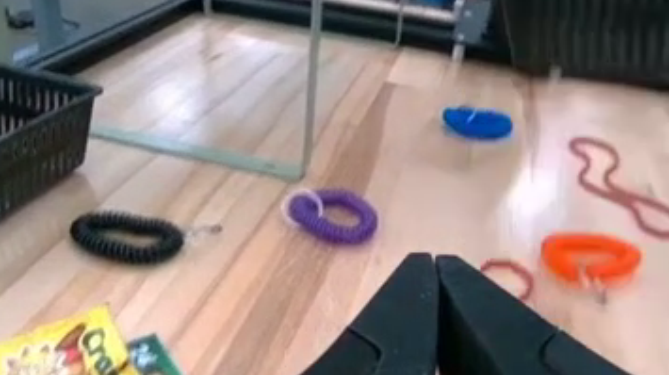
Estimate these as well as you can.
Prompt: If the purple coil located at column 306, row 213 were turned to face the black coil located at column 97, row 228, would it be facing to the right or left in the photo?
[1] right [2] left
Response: 2

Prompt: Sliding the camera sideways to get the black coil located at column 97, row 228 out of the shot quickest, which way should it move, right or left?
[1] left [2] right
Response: 2

